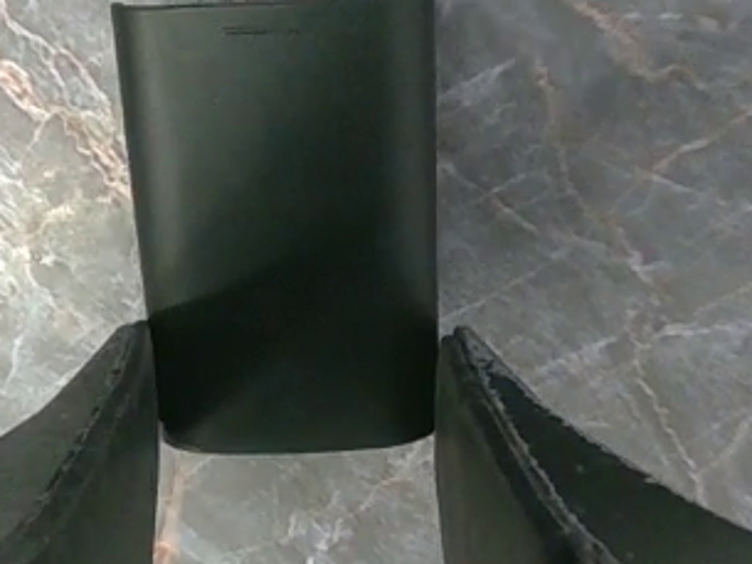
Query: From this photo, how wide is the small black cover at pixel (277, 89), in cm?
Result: 3.8
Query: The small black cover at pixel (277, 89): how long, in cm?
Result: 6.1
